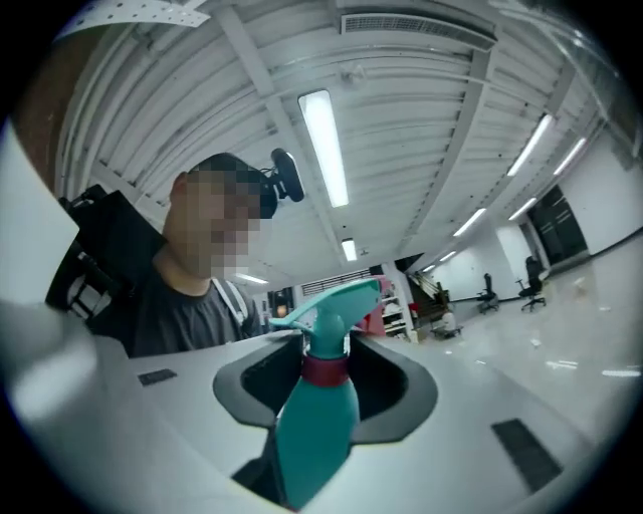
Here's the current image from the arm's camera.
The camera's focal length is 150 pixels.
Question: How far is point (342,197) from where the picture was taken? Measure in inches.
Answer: Point (342,197) sits about 62.4 in away.

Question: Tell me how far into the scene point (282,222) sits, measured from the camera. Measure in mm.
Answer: Close to 2397 mm.

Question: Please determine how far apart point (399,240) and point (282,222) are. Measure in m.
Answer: Roughly 3.145 m in a straight line.

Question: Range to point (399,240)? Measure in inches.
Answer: Roughly 155.3 in.

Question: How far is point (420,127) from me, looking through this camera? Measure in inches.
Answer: The depth is 47.5 in.

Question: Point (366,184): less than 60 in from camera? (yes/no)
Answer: No

